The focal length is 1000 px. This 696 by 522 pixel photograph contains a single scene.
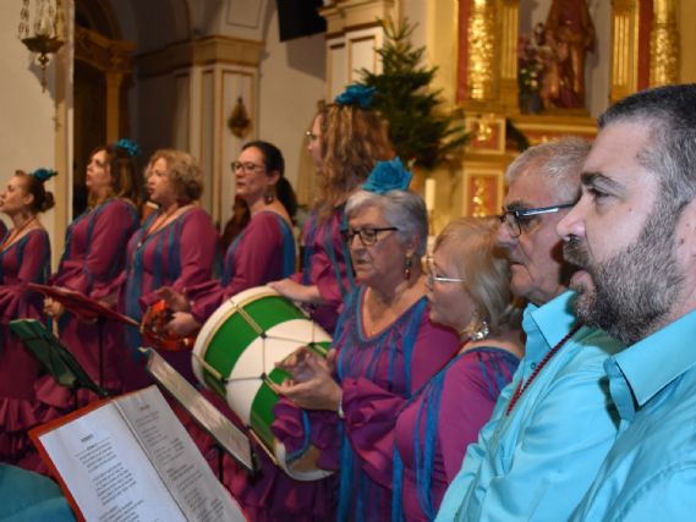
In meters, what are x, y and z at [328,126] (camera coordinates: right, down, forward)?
(-0.08, -0.57, 4.27)

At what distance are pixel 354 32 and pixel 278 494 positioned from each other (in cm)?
616

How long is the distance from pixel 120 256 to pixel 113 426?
443cm

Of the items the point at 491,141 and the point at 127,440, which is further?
the point at 491,141

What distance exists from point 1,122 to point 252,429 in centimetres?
529

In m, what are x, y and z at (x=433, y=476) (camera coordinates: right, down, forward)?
(0.21, 0.53, 2.44)

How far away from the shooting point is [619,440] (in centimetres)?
113

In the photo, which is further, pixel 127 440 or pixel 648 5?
pixel 648 5

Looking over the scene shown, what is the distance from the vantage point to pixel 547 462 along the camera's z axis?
147 centimetres

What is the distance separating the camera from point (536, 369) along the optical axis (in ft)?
6.16

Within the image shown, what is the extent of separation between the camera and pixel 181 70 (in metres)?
13.1

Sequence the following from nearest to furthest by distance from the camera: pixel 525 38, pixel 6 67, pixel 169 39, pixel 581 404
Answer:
pixel 581 404 → pixel 6 67 → pixel 525 38 → pixel 169 39

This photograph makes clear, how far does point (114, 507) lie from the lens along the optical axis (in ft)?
5.13

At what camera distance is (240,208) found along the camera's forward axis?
415 inches

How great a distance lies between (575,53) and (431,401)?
810cm

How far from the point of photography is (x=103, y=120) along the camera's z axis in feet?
43.5

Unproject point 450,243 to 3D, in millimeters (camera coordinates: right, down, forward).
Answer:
(271, -45, 2636)

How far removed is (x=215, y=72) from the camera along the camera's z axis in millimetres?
12554

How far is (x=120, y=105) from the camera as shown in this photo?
13631 millimetres

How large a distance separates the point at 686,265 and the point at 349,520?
221 cm

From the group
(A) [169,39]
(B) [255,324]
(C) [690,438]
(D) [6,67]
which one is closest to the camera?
(C) [690,438]

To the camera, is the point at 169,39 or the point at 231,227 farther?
the point at 169,39

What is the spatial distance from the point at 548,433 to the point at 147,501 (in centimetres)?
67
